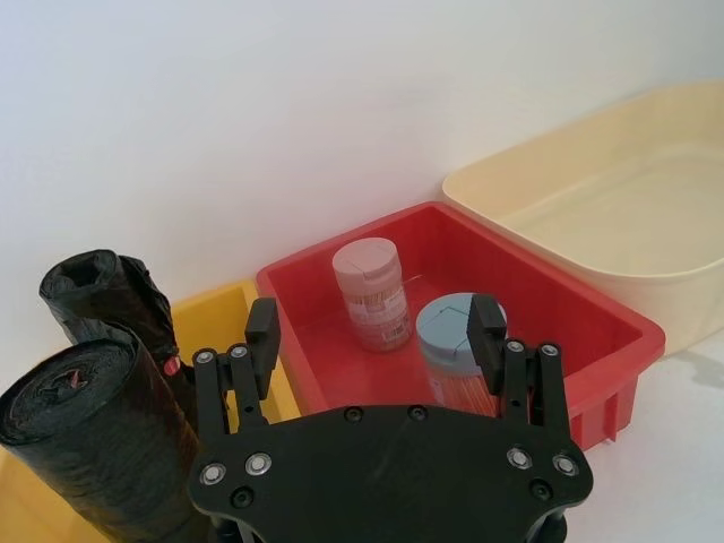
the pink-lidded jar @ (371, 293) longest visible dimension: 9.2 centimeters
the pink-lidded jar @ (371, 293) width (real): 4.8 centimeters
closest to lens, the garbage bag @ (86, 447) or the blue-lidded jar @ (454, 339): the garbage bag
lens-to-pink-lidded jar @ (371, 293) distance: 33.5 centimeters
